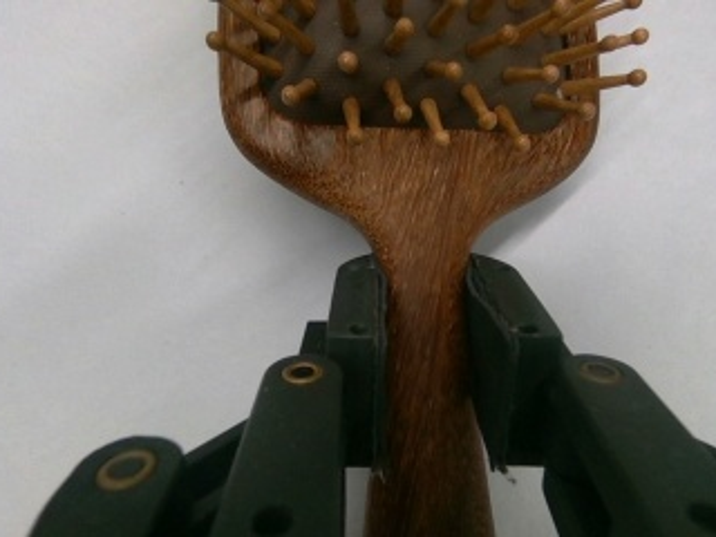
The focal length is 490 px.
<question>How far into the scene is the spot at pixel <204, 137>, counting from the camera in centimetres?</question>
<answer>About 12.8 centimetres.</answer>
<question>Could you figure out which of the spot at pixel <377, 209> and the spot at pixel <175, 383> is farther away?</question>
<answer>The spot at pixel <175, 383>.</answer>
<question>Distance of the spot at pixel <50, 193> from camera < 9 centimetres?</question>
<answer>No.</answer>
<question>What is the depth value of the spot at pixel <457, 68> in centimetres?</question>
<answer>About 8.3 centimetres.</answer>
<question>Estimate the distance that separates the spot at pixel <175, 383> and the spot at pixel <50, 193>. Give it in centimetres.</question>
<answer>About 6.0 centimetres.</answer>
<question>Where along the depth axis is the spot at pixel <370, 195>, counting from the camera in centimetres?</question>
<answer>About 8.7 centimetres.</answer>
